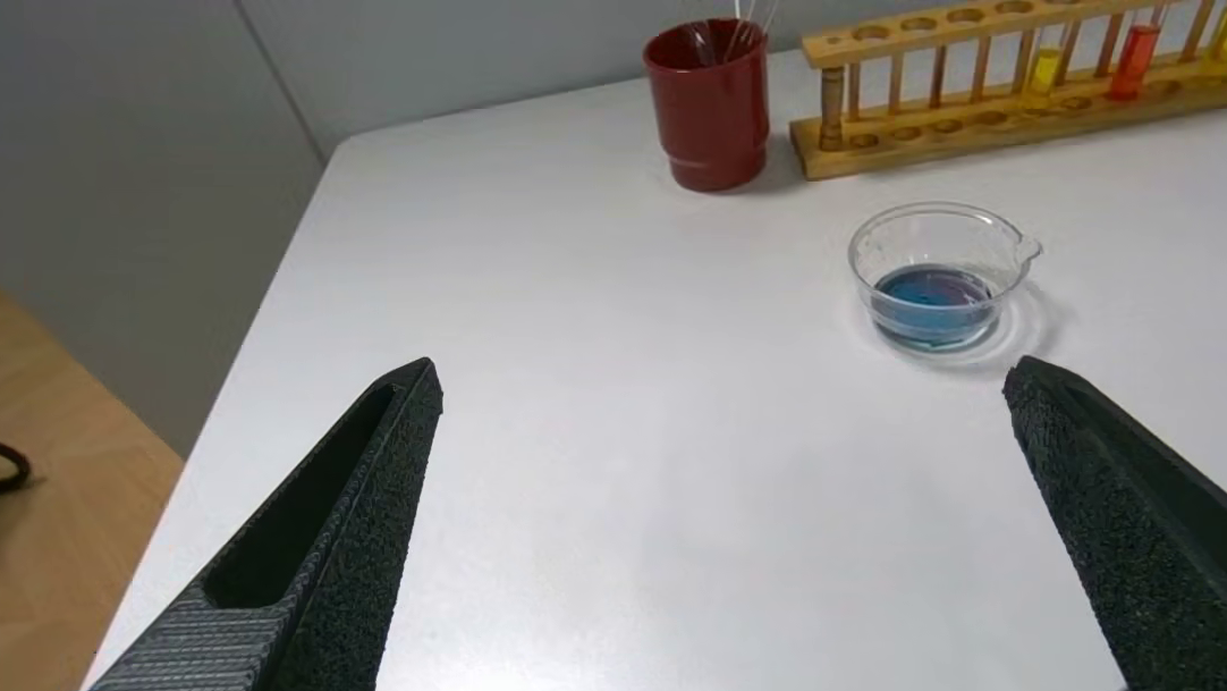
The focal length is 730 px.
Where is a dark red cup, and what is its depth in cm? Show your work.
Location: (709, 98)
Endpoints: (656, 106), (766, 103)
Span in the image = sqrt((766 - 656)**2 + (106 - 103)**2) = 110 px
True span ~ 7.2 cm
Distance from the camera = focal length * true span / span in the image = 730 * 7.2 / 110 = 47.8 cm
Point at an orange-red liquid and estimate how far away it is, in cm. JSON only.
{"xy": [1137, 52], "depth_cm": 46.4}
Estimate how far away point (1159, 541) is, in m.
0.083
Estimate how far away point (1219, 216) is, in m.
0.409
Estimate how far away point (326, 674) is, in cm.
8.1
